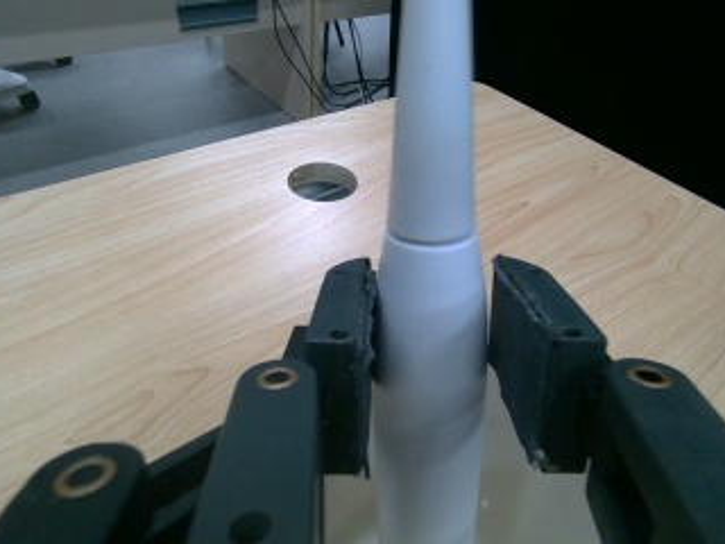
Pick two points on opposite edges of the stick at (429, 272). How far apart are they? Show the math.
Physical span ≈ 2.0 cm
Edges: (377, 272), (481, 272)
Span in the image = 481 − 377 = 104 px
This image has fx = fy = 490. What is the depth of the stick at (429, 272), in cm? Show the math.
Distance = focal length × physical span ÷ span in the image = 490 × 2.0 ÷ 104 = 9.4 cm
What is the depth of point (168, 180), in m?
0.331
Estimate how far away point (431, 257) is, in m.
0.091
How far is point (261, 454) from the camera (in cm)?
5.7
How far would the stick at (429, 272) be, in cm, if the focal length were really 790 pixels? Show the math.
Distance = focal length × physical span ÷ span in the image = 790 × 2.0 ÷ 104 = 15.2 cm
